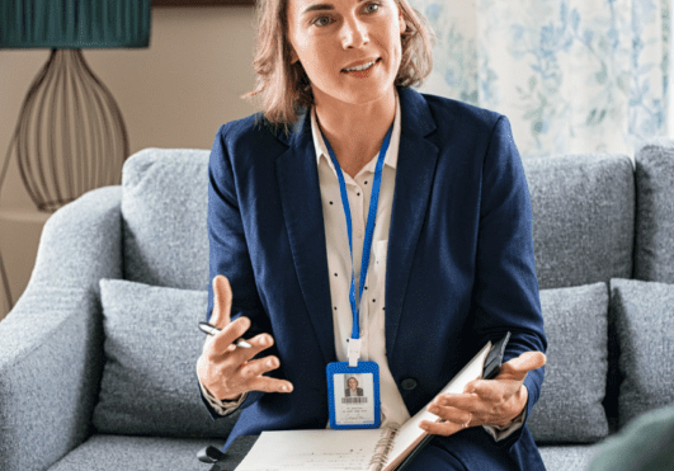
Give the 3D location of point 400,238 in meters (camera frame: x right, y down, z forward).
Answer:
(0.11, 0.00, 1.94)

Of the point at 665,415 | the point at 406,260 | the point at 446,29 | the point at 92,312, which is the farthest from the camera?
the point at 446,29

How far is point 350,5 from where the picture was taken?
1.97m

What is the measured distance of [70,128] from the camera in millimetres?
3792

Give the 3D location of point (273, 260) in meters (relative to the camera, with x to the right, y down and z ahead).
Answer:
(-0.11, 0.04, 1.98)

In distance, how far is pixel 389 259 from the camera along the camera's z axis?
1.94 m

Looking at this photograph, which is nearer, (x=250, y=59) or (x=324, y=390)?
(x=324, y=390)

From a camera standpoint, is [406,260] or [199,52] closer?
[406,260]

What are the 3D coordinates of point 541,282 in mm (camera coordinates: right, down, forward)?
(416, 95, 2372)

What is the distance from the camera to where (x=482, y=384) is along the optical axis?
175cm

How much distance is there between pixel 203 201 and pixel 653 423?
1.81 m

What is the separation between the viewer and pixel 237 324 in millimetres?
1791

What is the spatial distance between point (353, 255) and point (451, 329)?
0.21 meters

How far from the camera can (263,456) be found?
1832 mm

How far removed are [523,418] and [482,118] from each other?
52cm

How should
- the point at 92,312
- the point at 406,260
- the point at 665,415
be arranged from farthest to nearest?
the point at 92,312, the point at 406,260, the point at 665,415

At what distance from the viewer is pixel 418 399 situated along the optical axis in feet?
6.37

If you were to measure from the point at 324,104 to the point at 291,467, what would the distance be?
0.66 metres

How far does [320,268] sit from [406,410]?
28 centimetres

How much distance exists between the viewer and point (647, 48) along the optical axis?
2.95m

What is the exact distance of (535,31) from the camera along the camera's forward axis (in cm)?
304

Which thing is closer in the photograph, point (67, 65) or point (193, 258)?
point (193, 258)

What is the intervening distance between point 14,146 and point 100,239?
147 cm
